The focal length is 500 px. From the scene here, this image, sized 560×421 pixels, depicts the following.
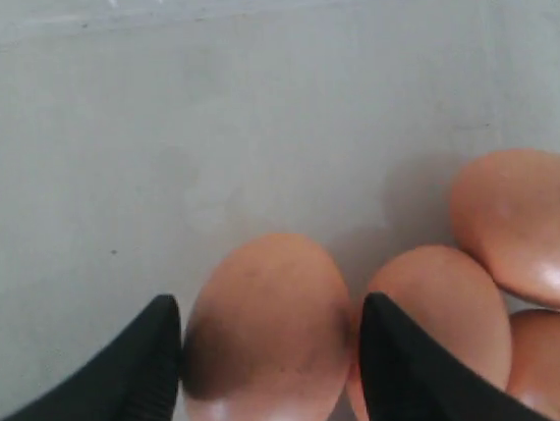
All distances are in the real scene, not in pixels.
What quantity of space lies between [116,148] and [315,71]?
6.9 centimetres

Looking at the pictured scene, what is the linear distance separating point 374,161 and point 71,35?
10.3 cm

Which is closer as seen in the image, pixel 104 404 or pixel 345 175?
pixel 104 404

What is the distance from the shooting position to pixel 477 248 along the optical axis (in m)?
0.149

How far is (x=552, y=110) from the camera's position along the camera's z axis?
0.622 ft

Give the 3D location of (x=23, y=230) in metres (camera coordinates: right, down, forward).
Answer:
(-0.074, 0.006, 0.146)

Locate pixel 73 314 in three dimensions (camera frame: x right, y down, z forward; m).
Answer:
(-0.061, 0.031, 0.150)

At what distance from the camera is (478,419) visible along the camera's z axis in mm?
71

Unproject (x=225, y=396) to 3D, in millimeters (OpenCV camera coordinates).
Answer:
(-12, 40, 110)

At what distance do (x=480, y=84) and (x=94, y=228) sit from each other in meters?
0.141

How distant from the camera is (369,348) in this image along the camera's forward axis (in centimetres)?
10.6

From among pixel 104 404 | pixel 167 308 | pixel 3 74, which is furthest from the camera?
pixel 3 74

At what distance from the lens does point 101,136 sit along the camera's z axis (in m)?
0.151

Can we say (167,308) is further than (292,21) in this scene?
No

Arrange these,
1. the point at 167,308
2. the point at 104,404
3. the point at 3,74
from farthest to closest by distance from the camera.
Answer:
the point at 3,74, the point at 167,308, the point at 104,404

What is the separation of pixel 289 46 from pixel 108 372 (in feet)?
0.387

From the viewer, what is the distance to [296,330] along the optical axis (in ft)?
0.371

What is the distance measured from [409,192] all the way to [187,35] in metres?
0.091

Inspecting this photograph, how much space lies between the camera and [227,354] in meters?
0.111

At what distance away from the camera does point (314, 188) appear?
167mm

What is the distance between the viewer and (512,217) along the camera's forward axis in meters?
0.139

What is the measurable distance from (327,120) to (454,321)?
0.076m
